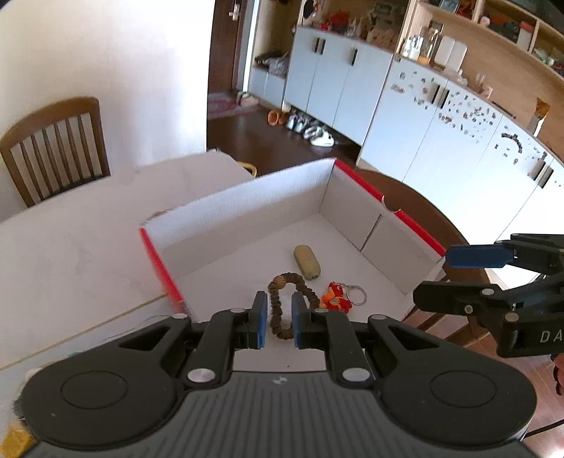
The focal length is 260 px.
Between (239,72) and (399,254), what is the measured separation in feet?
9.81

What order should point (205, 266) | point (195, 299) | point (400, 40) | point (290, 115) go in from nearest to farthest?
1. point (195, 299)
2. point (205, 266)
3. point (400, 40)
4. point (290, 115)

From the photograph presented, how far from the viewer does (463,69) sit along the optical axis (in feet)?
4.03

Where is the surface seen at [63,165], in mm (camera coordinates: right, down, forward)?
(-877, -283, 782)

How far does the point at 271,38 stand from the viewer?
2.34m

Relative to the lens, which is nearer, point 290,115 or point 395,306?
point 395,306

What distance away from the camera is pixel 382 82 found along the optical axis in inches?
60.22

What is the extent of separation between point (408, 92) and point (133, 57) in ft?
5.26

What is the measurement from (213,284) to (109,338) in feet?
0.50

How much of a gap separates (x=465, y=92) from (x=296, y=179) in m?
1.55

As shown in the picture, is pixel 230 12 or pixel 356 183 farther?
pixel 230 12

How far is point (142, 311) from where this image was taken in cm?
28.1

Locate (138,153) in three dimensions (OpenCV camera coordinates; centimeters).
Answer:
(-66.9, -38.8, 108.7)

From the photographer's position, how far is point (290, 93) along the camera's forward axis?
7.430 ft

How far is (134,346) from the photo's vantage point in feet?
0.23

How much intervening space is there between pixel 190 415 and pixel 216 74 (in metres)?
3.16

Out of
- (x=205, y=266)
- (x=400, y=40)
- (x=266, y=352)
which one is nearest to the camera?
(x=266, y=352)

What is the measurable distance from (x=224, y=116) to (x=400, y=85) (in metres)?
1.65

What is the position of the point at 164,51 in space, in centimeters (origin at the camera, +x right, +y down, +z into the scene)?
(-47.3, -75.9, 81.9)

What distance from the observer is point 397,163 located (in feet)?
5.71

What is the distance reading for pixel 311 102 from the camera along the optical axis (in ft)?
6.95

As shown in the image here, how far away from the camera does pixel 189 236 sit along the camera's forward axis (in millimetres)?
283

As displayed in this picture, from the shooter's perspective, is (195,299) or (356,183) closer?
(195,299)
